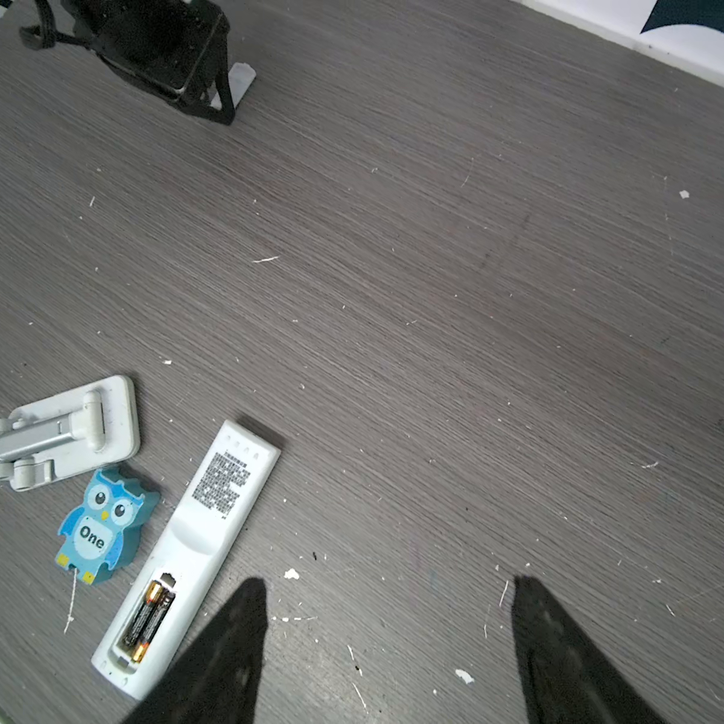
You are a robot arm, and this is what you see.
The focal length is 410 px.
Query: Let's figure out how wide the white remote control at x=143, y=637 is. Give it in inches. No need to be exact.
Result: The white remote control at x=143, y=637: about 2 in.
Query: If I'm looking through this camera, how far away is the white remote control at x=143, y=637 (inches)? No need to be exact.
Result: Close to 11 in.
